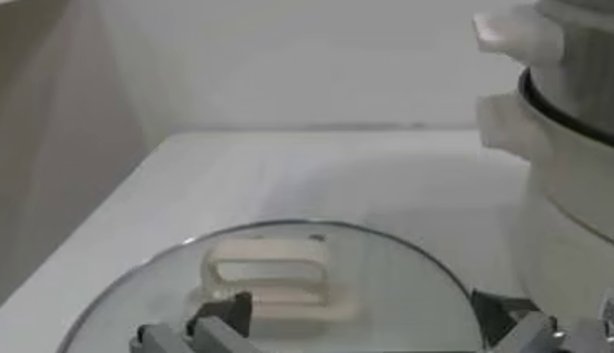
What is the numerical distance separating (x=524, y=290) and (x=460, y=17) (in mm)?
369

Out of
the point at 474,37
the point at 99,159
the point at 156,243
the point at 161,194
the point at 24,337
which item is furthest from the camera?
the point at 99,159

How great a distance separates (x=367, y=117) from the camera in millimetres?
709

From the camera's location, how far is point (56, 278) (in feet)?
1.499

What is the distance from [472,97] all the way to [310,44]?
0.214 metres

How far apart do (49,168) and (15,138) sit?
2.33 inches

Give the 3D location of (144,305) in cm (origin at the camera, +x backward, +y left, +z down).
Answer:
(-41.1, 11.9, 9.5)

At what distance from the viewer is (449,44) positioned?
2.161 ft

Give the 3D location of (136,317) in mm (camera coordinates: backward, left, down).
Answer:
(-400, 122, 100)

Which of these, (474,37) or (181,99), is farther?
(181,99)

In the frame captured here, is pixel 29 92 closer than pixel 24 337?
No

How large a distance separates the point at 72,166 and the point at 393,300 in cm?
56.1

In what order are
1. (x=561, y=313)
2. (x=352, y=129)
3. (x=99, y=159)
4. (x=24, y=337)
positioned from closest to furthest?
(x=561, y=313), (x=24, y=337), (x=352, y=129), (x=99, y=159)

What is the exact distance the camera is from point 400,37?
2.173 ft

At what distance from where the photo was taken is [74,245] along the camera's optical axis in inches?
19.76

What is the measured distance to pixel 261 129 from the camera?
2.393 feet

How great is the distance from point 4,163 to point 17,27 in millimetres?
199

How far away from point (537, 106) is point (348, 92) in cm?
39.0

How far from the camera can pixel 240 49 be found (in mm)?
693

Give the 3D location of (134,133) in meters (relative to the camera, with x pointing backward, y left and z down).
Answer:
(-0.755, 0.232, -0.059)

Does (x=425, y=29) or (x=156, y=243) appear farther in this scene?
(x=425, y=29)

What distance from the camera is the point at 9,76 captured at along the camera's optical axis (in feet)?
2.433

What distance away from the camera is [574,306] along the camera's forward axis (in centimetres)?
32.4
